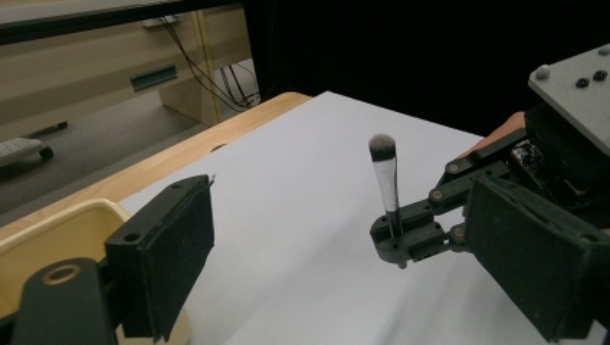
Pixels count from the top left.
In this image, is the surface at (158,141) over 1000 millimetres away from the camera?
Yes.

In this image, is the surface at (177,153) over 800 millimetres away from the camera?
No.

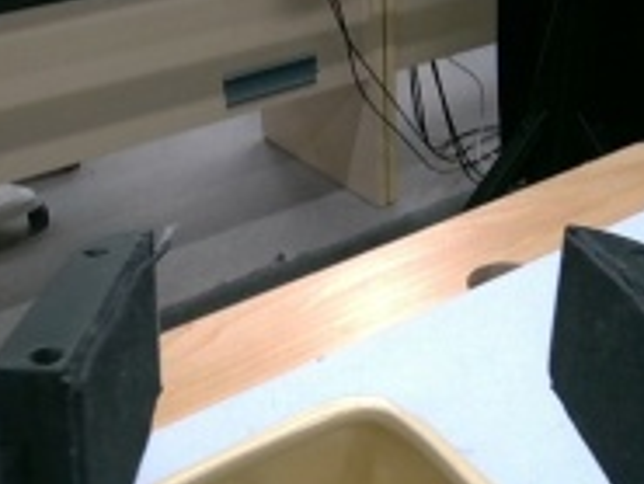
In this image, is the surface at (74,301) over 45 millimetres away from the camera?
Yes.

In this image, is the surface at (210,388) over 300 millimetres away from the camera?
Yes.

